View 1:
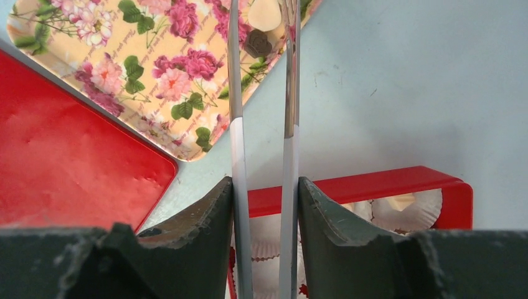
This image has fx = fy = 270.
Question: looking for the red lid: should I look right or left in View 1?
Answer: left

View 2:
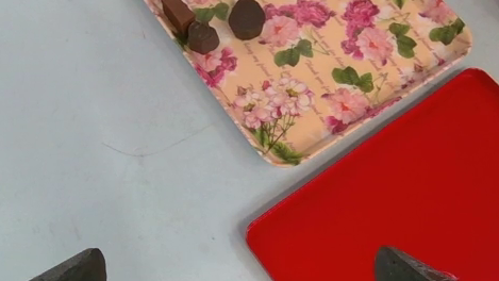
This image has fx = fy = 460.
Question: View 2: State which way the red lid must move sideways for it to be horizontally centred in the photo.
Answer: left

